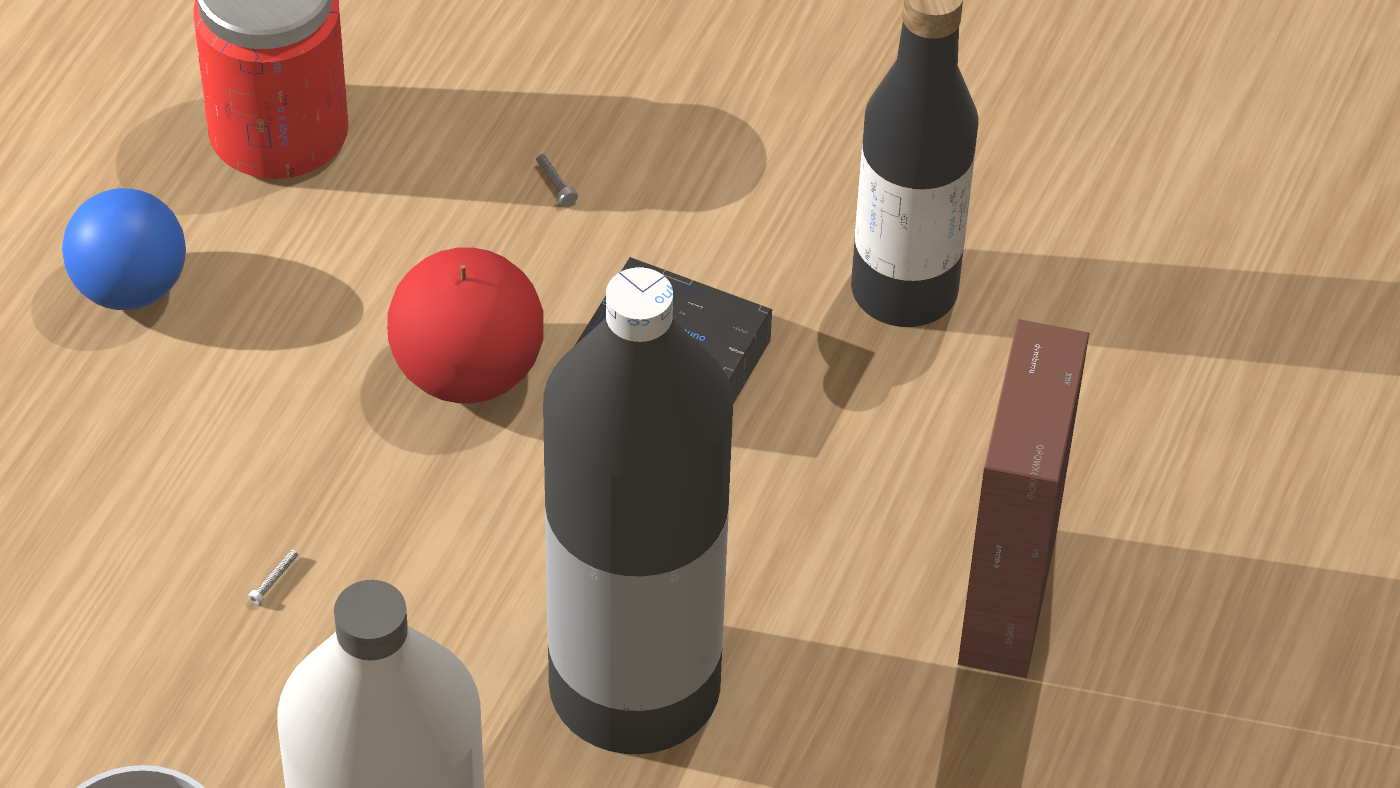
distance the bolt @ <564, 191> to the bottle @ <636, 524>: 0.41 m
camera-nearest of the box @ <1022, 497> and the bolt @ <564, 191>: The box
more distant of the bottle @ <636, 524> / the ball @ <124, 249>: The ball
